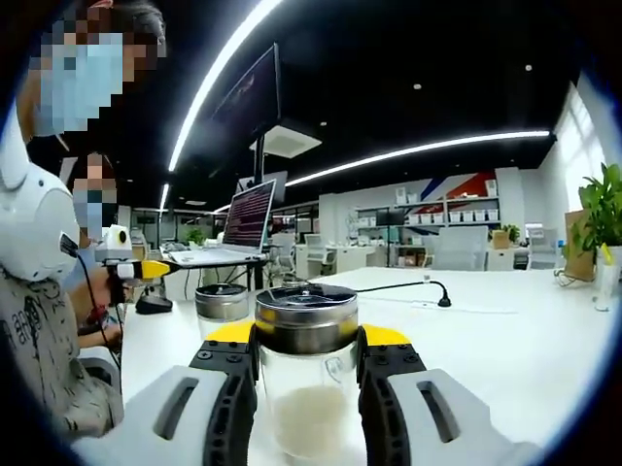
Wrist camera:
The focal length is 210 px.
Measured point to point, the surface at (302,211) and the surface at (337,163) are 6.6 ft apart.
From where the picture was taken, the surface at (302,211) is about 19.6 ft away.
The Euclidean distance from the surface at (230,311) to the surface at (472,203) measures 17.4 ft.
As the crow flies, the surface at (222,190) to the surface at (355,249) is 11.8 ft.
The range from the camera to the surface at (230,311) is 0.5 ft.
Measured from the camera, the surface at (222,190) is 15.9 ft away.
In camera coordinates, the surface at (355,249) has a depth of 11.8 ft.
